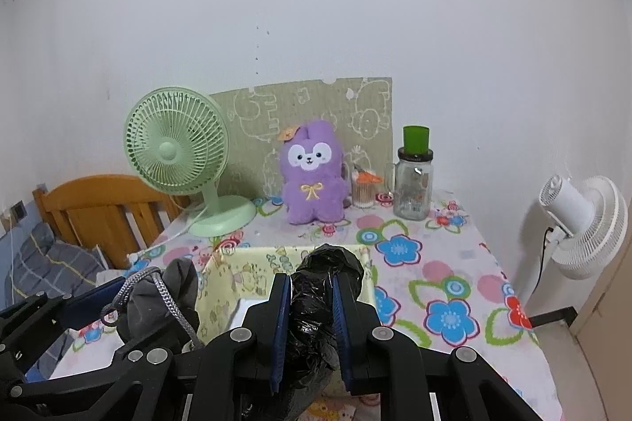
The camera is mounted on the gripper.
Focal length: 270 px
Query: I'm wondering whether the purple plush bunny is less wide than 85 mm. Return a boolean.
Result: False
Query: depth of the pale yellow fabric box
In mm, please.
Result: 335 mm.
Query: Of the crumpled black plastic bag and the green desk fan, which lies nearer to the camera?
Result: The crumpled black plastic bag.
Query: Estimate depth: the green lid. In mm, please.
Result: 466 mm.
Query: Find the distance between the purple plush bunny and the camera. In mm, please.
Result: 539 mm.
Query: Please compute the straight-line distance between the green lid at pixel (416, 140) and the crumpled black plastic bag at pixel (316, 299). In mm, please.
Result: 437 mm.
